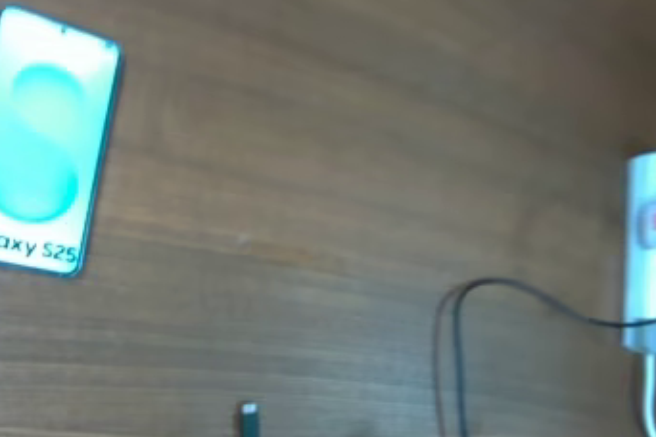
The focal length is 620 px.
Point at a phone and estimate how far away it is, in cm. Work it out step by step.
Pixel: (33, 158)
Edges: (11, 264), (58, 21)
Apparent span = sqrt((58 - 11)**2 + (264 - 21)**2) = 248 px
True span ~ 14.7 cm
Depth = focal length * true span / apparent span = 620 * 14.7 / 248 = 36.8 cm
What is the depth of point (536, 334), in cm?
56.0
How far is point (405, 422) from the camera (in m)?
0.481
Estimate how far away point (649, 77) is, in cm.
67.5
